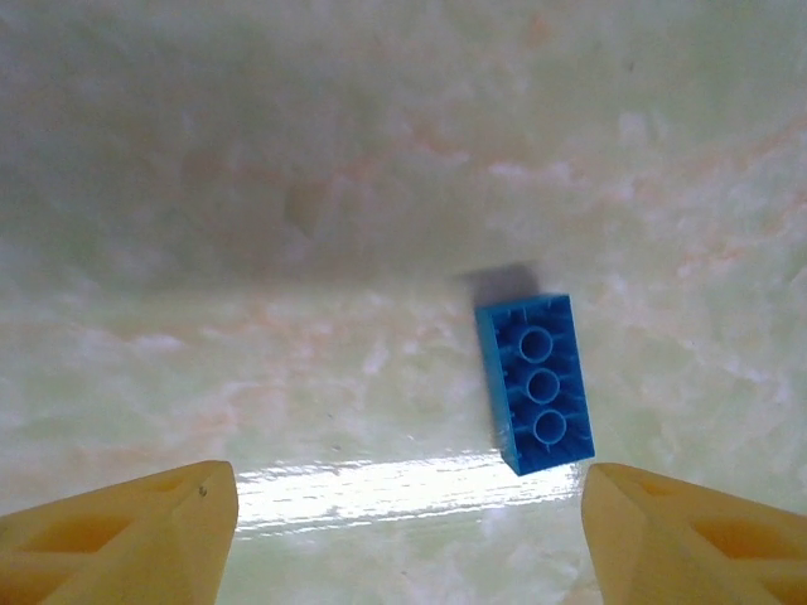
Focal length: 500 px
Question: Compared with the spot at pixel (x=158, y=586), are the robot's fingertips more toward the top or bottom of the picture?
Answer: top

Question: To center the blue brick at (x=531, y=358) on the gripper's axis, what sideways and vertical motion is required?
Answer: 45 mm to the right, 36 mm down

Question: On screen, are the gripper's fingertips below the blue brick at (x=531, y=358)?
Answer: yes

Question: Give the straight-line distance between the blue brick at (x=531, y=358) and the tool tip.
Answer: about 102 mm

